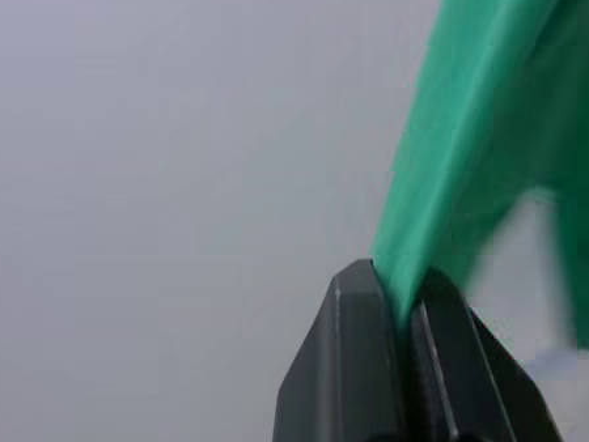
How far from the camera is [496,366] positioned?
0.066m

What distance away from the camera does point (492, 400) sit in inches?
2.38

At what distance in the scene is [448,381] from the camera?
0.202ft

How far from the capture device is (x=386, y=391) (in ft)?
0.203

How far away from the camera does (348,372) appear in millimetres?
64

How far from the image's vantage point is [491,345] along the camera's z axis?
0.068 meters

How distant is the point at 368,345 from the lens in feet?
0.219

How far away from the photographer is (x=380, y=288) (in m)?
0.075

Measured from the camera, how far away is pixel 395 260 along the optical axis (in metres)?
0.082
